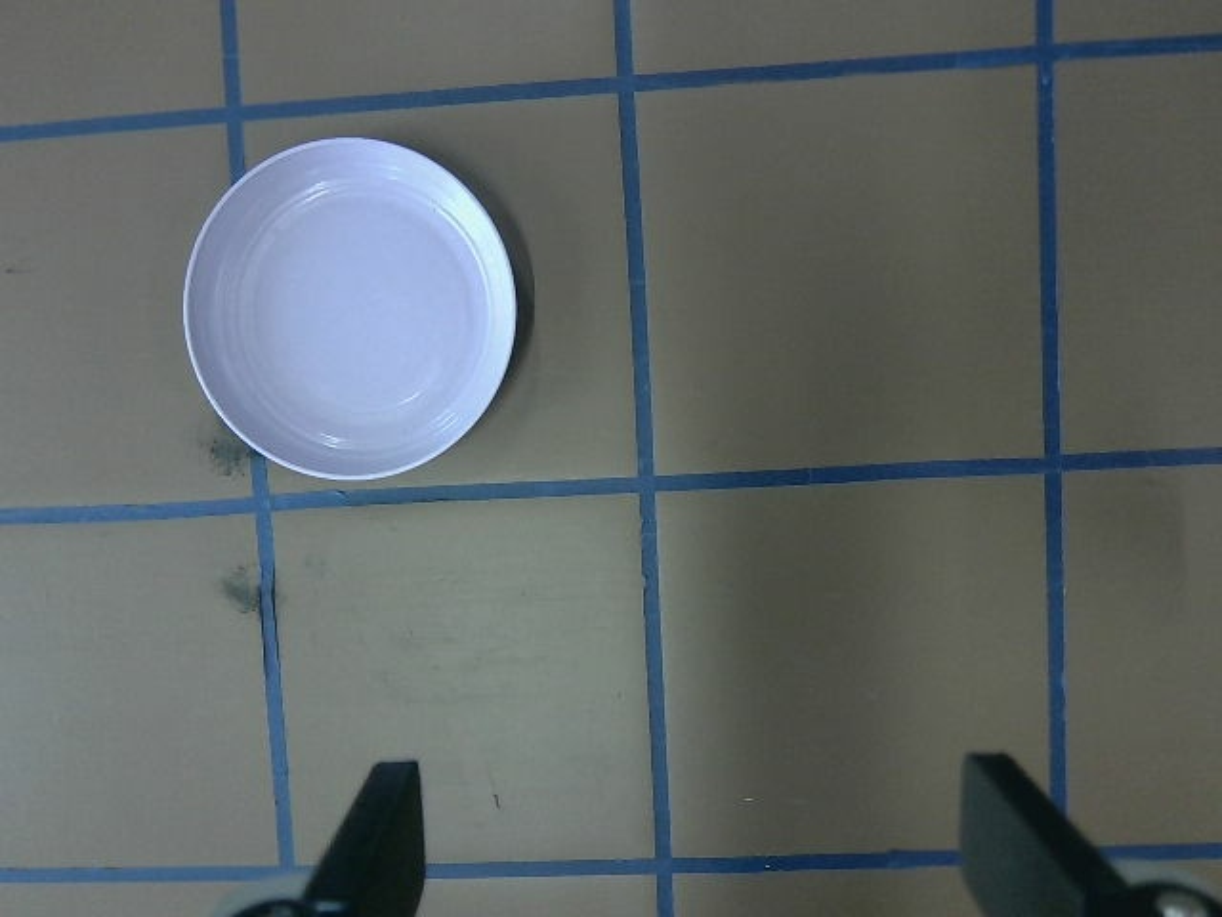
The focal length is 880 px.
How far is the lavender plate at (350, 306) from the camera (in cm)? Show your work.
Actual size ≈ 19.9 cm
Edges: (349, 138), (349, 480)
Size in pixels = 480 - 138 = 342 px
Depth = focal length * actual size / size in pixels = 880 * 19.9 / 342 = 51.2 cm
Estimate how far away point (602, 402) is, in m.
0.536
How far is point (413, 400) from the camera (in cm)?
53.9
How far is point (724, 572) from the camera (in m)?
0.537
